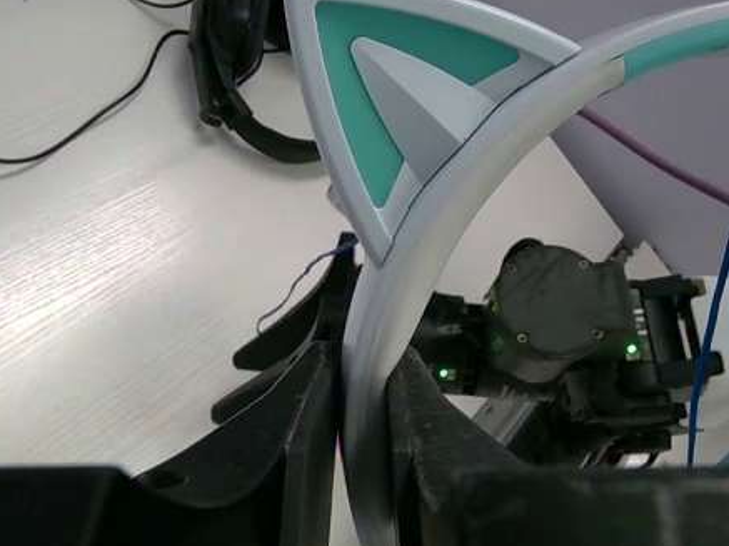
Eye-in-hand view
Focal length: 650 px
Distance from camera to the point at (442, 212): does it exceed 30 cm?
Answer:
Nope
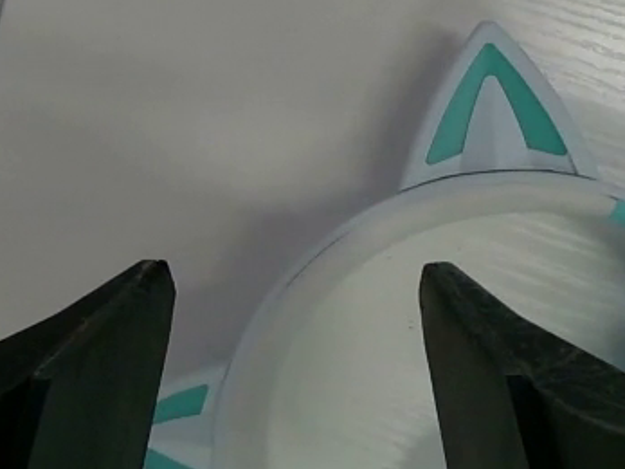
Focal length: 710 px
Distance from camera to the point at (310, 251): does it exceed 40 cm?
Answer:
Nope
